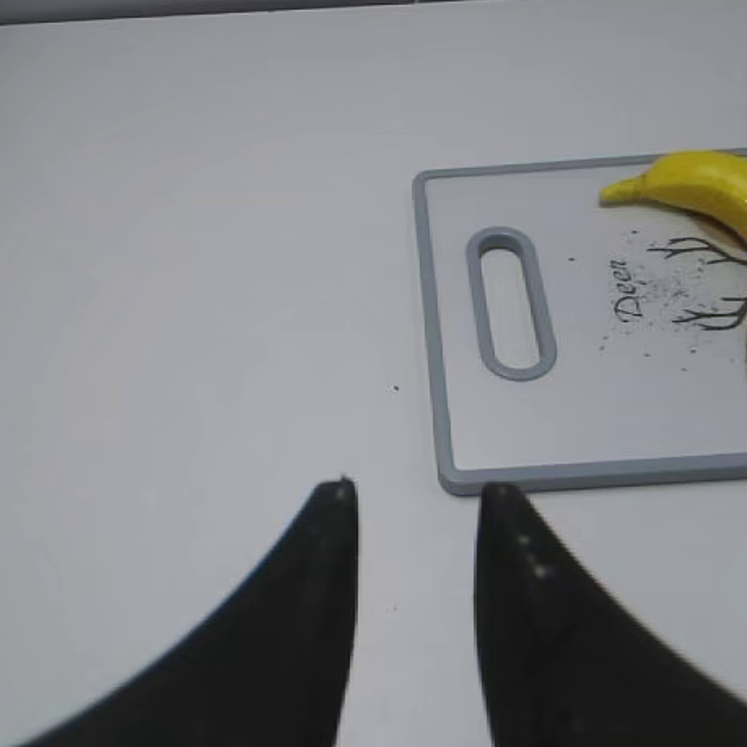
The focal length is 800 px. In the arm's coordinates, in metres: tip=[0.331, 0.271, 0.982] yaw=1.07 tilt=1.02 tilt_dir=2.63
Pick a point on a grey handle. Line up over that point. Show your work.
Grey handle: pixel (493, 238)
Where the gripper would land: below the image
Gap right in the image ≈ 0.053 m
Gap up in the image ≈ 0.282 m
Image right, in the arm's axes = (cos(yaw), sin(yaw)) = (cos(1.07), sin(1.07)) = (0.480, 0.877)
Image up, in the arm's axes = (-sin(yaw), cos(yaw)) = (-0.877, 0.480)
Move = gap right * image right + gap up * image up = 0.053 * (0.480, 0.877) + 0.282 * (-0.877, 0.480) = (-0.222, 0.182) m
New position = tip + move = (0.331, 0.271) + (-0.222, 0.182) = (0.109, 0.453) m
Length of the move = sqrt((-0.222)^2 + 0.182^2) = 0.287 m
Already lined up (within 0.02 m)? 0.287 >= 0.02, so no
